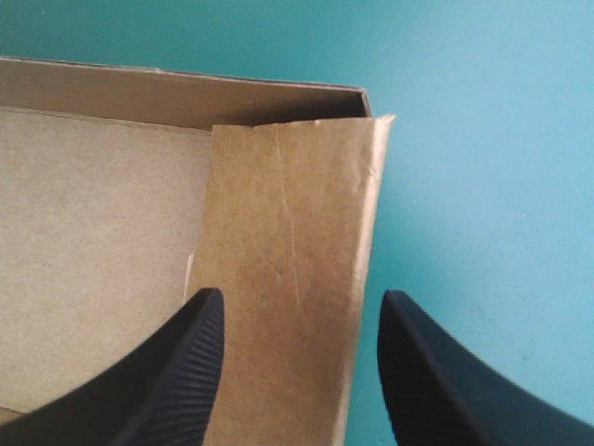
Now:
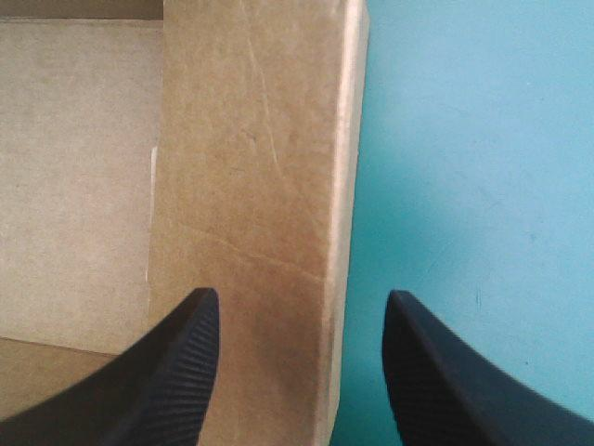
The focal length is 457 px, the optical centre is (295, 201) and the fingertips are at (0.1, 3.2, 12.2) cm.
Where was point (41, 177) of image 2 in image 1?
[67, 259]
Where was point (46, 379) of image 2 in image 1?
out of view
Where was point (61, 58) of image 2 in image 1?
[98, 152]
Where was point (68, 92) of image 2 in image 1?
[101, 183]
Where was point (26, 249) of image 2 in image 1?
[45, 326]
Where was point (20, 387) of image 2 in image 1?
out of view
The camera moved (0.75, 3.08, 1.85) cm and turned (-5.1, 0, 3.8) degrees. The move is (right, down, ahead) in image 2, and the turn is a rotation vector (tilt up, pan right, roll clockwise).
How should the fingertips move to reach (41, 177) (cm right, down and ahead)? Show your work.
In image 1: (67, 259)
Lens distortion: small
Without the rotation = (67, 259) rotated by (5.1, 0, -3.8) degrees = (72, 233)
Disparity in y = 233 - 177 = 56 px
Pixels from centre = 233 - 201 = 32 px
Depth = (focal length * move down - pixels from centre * move ahead) / disparity = (457 * 3.08 - 32 * 1.85) / 56 = (1407.56 - 59.2) / 56 = 1348.36 / 56 = 24.1 cm
Right of the camera = (x - centre x) * depth / focal length = (41 - 295) * 24.1 / 457 = -13.4 cm
Down from the camera = (y - centre y) * depth / focal length = (177 - 201) * 24.1 / 457 = -1.3 cm
From the fingertips = (right, down, depth) - fingertips = (-13.4, -1.3, 24.1) - (0.1, 3.2, 12.2) = (-13.5, -4.5, 11.9) cm
Between the fingers? no
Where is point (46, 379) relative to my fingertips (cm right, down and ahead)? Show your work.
In image 1: out of view, so can't triangulate
Estimated depth ~ 22.5 cm
Right of the camera ~ -12.1 cm
Down from the camera ~ 8.7 cm
From the fingertips = (right, down, depth) - fingertips = (-12.1, 8.7, 22.5) - (0.1, 3.2, 12.2) = (-12.2, 5.5, 10.3) cm
Between the fingers? no
